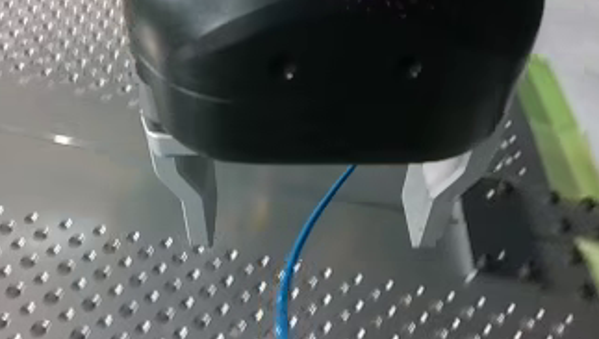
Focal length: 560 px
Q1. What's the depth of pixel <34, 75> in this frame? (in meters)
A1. Estimated at 0.418 meters.

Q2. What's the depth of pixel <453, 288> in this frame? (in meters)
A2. Estimated at 0.363 meters.

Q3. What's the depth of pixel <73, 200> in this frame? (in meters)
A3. Estimated at 0.343 meters.

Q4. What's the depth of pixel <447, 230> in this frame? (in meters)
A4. Estimated at 0.400 meters.

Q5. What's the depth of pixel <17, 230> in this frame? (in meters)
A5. Estimated at 0.319 meters.

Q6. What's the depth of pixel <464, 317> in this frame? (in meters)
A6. Estimated at 0.348 meters.

